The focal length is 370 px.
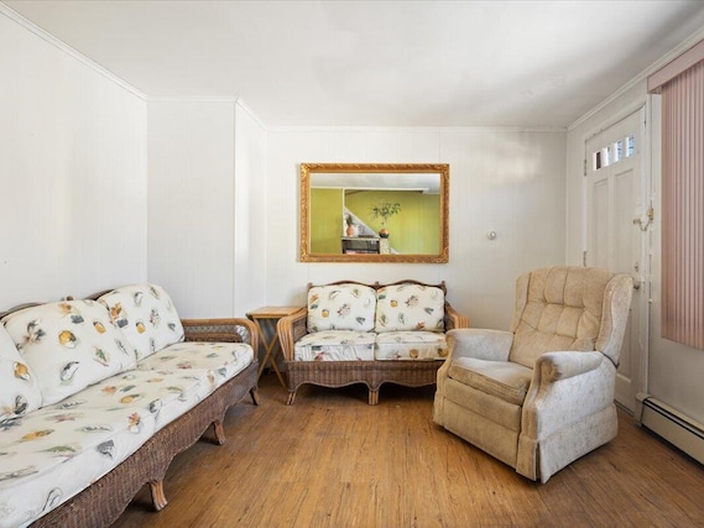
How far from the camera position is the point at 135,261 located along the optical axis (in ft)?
9.66

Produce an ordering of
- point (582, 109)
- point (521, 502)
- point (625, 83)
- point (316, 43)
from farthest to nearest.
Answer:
point (582, 109)
point (625, 83)
point (316, 43)
point (521, 502)

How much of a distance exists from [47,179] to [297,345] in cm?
194

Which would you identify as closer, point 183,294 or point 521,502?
point 521,502

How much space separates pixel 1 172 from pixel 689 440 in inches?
156

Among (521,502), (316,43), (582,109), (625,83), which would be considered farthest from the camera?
(582,109)

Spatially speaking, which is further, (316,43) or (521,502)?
(316,43)

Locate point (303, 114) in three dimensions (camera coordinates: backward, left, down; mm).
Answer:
(-3369, 447, -1381)

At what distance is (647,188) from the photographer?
2485 mm

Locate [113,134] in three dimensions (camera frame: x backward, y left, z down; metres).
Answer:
(-2.69, 1.77, -0.96)

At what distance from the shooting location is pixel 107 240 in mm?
2644

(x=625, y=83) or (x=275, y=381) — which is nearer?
(x=625, y=83)

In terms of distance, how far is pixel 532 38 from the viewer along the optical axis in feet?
7.00

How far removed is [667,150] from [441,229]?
1.78 metres

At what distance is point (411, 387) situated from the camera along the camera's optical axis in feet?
10.4

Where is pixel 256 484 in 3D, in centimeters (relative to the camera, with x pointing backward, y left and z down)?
(-184, 48, 111)

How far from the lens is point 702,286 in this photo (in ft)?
6.52

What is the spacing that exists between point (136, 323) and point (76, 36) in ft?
5.83

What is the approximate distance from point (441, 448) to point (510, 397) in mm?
550

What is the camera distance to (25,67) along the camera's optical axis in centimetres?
199

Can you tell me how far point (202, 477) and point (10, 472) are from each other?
0.98 metres

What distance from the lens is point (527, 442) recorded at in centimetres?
183

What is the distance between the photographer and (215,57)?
2396mm
